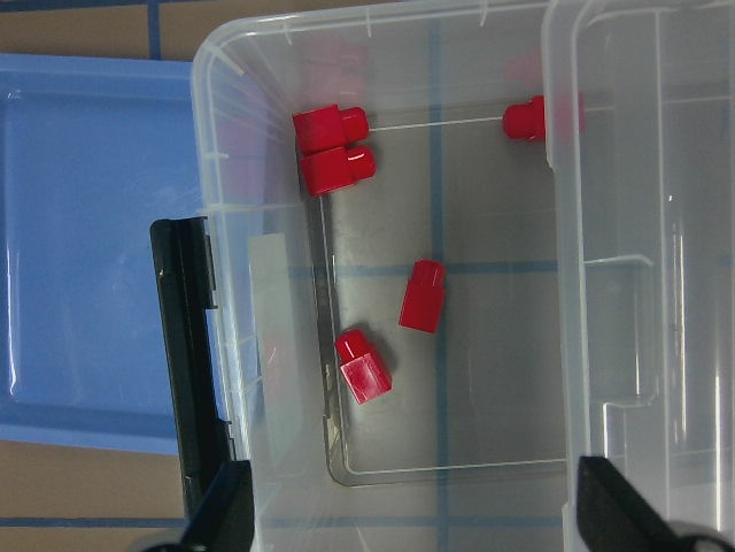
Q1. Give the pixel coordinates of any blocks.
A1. column 422, row 296

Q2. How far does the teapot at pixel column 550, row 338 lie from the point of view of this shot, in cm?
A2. Not in this picture

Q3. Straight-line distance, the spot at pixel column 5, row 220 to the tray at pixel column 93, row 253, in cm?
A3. 8.5 centimeters

